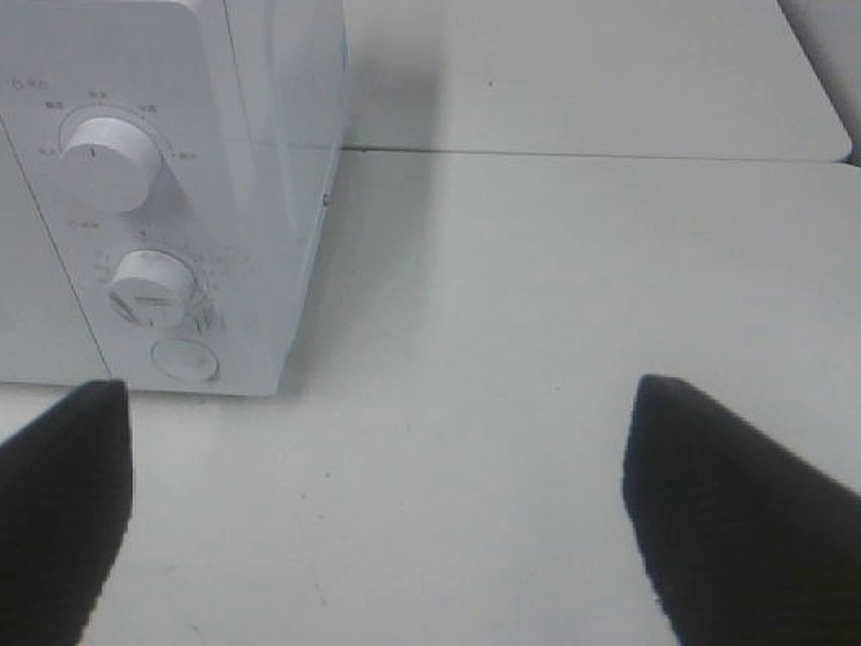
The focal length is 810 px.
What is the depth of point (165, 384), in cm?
45.2
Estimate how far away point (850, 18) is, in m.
0.65
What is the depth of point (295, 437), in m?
0.45
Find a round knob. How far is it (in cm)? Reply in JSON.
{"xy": [110, 159], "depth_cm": 32.1}
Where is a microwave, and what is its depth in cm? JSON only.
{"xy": [104, 51], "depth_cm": 30.6}
